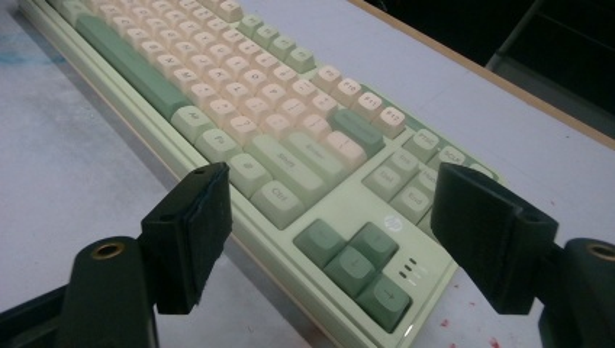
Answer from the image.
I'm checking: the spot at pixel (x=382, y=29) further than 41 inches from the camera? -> no
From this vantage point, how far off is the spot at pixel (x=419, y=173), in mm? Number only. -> 184
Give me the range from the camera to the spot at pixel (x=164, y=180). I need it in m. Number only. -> 0.18
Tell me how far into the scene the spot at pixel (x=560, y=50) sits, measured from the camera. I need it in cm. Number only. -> 130
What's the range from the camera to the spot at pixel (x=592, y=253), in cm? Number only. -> 6
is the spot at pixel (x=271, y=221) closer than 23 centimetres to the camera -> yes
